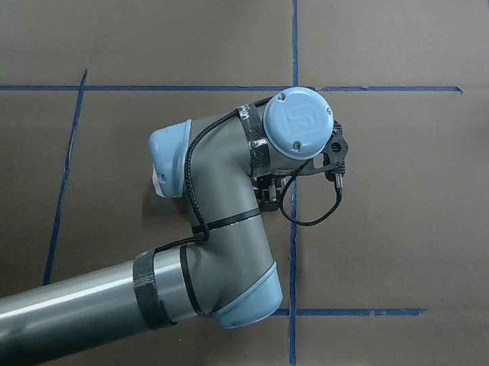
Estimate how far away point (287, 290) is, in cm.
76.7
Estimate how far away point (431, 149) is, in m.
0.86
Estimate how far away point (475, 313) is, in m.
0.76
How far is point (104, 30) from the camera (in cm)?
93.6
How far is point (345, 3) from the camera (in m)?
0.97
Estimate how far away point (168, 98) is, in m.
0.89
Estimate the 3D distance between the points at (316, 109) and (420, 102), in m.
0.44
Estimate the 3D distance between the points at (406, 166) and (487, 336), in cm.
30.2
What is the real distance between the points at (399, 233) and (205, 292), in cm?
41.1
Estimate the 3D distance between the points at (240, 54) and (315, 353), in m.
0.55
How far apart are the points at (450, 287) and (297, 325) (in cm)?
25.5
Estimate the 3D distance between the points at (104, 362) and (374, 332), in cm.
42.1
